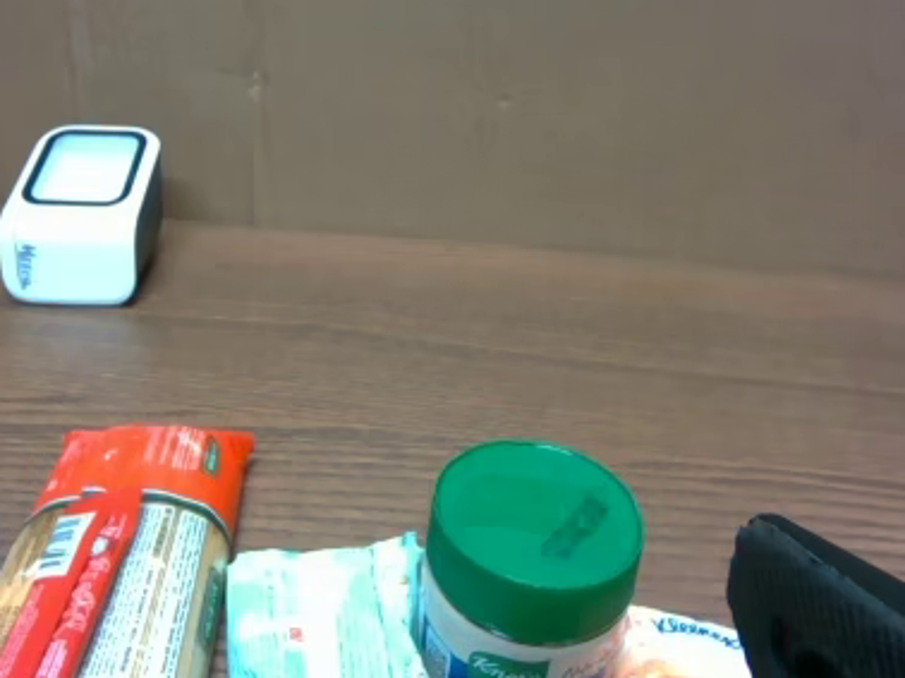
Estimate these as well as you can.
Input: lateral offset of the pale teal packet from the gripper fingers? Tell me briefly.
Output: That's 1.7 cm to the left.
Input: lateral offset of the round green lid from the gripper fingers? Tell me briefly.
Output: That's 5.2 cm to the right.
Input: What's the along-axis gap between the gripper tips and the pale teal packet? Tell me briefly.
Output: Around 12.4 cm to go.
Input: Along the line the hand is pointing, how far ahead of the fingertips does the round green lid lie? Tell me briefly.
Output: Still 10.7 cm.
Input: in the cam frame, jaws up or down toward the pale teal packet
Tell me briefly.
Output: It's down.
